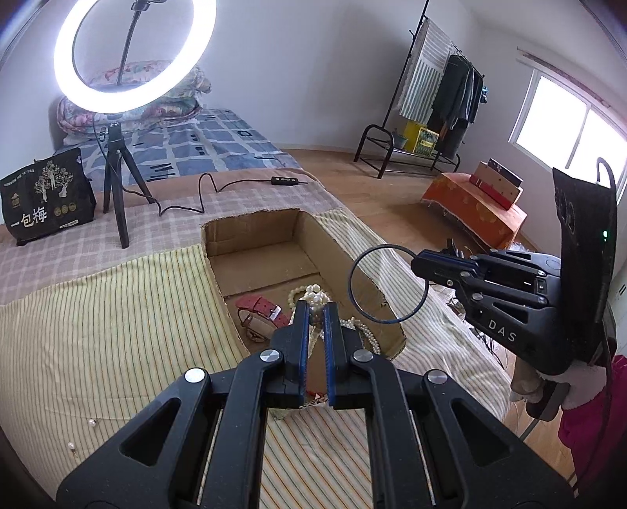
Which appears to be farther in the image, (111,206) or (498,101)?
(498,101)

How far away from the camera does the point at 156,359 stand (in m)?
0.204

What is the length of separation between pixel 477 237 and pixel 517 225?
34.4cm

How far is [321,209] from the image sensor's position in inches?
21.01

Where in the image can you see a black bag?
(43, 196)

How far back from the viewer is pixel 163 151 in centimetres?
64.4

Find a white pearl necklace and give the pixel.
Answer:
(314,292)

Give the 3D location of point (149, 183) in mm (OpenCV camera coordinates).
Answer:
(-381, -147, 448)

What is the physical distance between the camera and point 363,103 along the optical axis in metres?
1.851

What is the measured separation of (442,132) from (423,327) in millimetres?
2376

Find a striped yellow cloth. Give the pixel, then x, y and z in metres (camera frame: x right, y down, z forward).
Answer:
(118, 313), at (-0.250, 0.085, 0.223)

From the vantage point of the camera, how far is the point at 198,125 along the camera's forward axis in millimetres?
931

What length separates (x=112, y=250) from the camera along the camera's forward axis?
0.957 ft

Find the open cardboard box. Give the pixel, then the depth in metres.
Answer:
[255, 239], 0.367 metres

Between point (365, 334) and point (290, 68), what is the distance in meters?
1.752

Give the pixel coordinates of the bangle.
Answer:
(352, 280)

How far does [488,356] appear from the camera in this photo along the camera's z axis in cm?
31.0

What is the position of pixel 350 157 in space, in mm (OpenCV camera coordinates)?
(327, -805, 2050)

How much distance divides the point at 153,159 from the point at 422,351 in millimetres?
828

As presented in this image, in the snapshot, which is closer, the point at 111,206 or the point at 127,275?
the point at 127,275

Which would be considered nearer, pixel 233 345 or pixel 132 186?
pixel 233 345

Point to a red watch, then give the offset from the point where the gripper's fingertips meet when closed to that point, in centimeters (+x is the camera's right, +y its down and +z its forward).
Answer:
(259,307), offset (-5.5, 2.6, 10.3)

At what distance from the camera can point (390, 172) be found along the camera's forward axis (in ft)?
6.660
